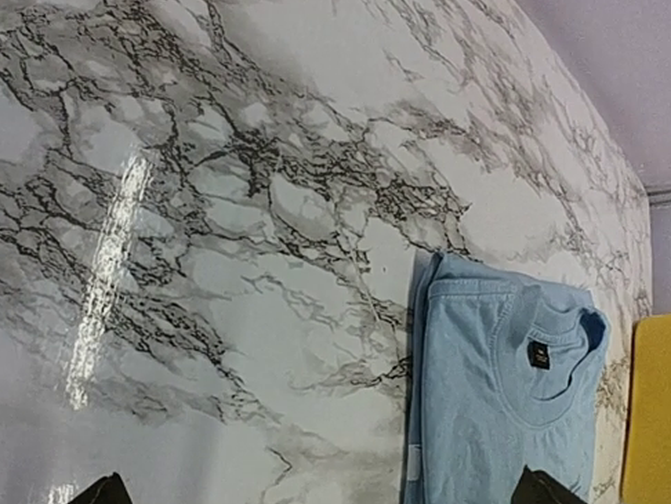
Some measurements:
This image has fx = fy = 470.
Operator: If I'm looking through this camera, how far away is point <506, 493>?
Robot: about 10.6 inches
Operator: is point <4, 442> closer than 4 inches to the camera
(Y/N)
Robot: N
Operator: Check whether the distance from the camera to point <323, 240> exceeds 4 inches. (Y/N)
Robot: Y
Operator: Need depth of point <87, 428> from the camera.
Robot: about 5.6 inches
